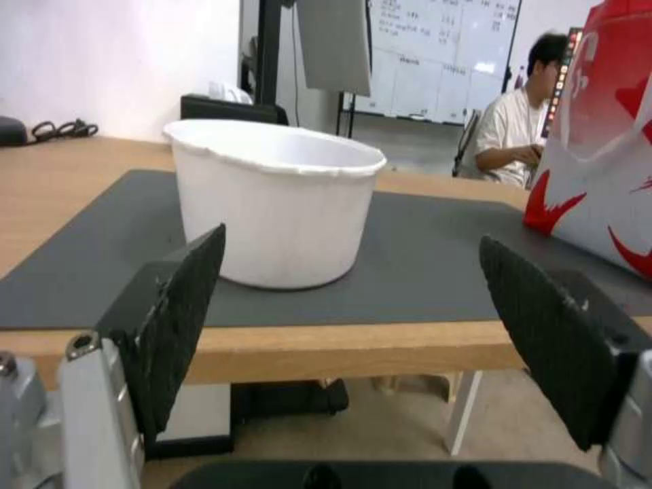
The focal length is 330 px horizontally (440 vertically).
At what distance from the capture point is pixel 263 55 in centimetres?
93.3

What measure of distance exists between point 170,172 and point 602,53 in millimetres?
676

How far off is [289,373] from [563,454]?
152.0 cm

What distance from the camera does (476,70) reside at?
10.053 ft

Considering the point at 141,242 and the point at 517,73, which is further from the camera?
the point at 517,73

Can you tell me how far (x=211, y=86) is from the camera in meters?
0.75

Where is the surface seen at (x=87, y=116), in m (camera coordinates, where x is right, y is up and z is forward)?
(-0.556, 0.227, 0.754)

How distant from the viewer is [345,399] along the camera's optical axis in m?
1.26

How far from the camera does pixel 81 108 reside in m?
0.75

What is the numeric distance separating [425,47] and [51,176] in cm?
297.9

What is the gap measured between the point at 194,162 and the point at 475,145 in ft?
7.44

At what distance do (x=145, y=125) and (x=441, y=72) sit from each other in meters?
2.82

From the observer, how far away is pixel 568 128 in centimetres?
50.4

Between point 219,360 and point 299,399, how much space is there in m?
1.04

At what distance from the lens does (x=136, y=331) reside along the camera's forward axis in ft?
0.25

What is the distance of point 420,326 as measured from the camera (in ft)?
1.03

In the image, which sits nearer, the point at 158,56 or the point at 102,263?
the point at 102,263

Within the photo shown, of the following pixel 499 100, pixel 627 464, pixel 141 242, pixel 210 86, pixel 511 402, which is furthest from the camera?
pixel 499 100

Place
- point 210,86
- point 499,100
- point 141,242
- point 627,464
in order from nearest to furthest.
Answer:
point 627,464 < point 141,242 < point 210,86 < point 499,100

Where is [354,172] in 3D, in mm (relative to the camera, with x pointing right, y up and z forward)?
(24, 49, 290)

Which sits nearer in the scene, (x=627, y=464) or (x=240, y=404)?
(x=627, y=464)

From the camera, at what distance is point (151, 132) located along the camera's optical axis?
0.79 meters

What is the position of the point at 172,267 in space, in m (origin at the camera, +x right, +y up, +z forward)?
(-0.045, -0.005, 0.095)
